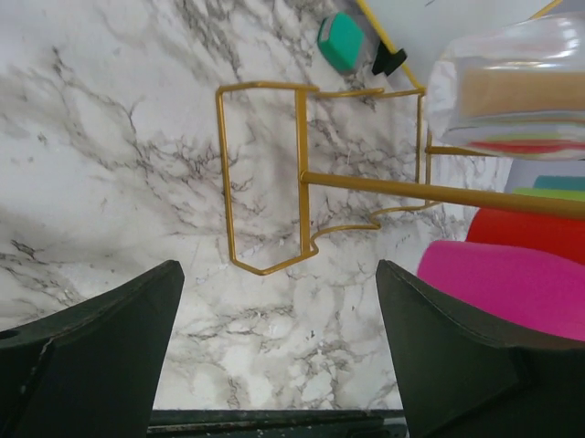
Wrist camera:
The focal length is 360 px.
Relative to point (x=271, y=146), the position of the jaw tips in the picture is lower.
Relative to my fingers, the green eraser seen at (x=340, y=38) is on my right.
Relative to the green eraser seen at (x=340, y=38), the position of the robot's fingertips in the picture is lower.
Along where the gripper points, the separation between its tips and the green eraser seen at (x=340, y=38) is 290 mm.
